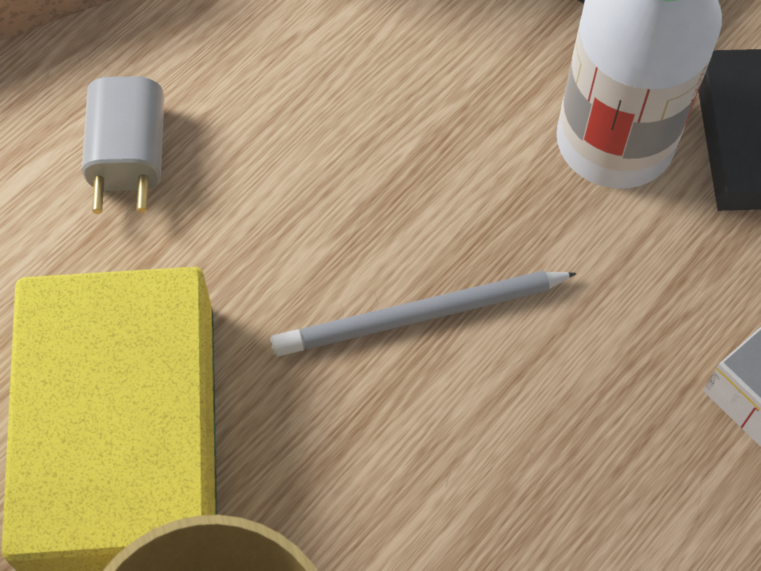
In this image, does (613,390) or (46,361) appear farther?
(613,390)

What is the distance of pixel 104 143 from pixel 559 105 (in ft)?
0.672

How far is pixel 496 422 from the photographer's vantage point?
556 millimetres

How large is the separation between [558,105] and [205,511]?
25.2 cm

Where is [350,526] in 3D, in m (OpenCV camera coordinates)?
(-0.012, 0.095, 0.537)

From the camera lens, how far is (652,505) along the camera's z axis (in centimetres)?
54.1

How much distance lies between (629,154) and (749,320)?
8.7 centimetres

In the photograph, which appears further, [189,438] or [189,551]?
[189,438]

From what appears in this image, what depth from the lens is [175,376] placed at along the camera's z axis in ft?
1.712

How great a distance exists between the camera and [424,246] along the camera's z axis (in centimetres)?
59.1

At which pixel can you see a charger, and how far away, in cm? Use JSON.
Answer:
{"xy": [123, 137], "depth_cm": 58.4}

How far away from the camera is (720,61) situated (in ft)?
2.011

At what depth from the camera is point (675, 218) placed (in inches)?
23.52

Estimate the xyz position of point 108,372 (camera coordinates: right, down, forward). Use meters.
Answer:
(-0.104, 0.033, 0.523)

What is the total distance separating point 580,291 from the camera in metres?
0.582

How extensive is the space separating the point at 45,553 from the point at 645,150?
29.1 cm

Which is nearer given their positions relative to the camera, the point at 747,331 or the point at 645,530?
the point at 645,530

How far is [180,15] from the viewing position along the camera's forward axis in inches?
25.37
